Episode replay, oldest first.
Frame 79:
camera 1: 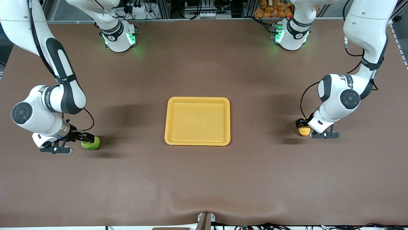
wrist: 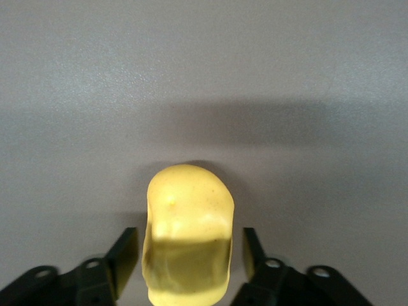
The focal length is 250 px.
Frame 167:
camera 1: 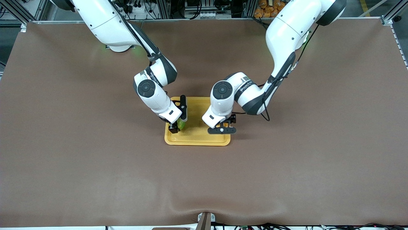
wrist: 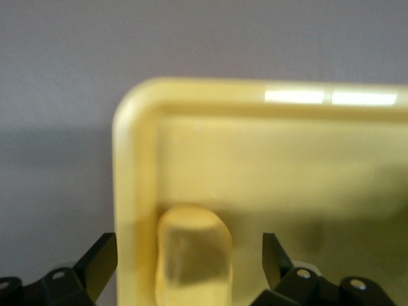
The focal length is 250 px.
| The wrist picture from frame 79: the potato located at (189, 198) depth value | 13 centimeters. |
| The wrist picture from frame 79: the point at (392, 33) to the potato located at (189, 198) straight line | 16 centimeters. |
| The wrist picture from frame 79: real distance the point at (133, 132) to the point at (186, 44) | 7 centimeters. |
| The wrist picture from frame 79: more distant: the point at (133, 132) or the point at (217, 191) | The point at (133, 132). |
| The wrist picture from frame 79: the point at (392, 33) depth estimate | 15 centimeters. |
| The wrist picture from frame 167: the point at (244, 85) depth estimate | 18 centimeters. |
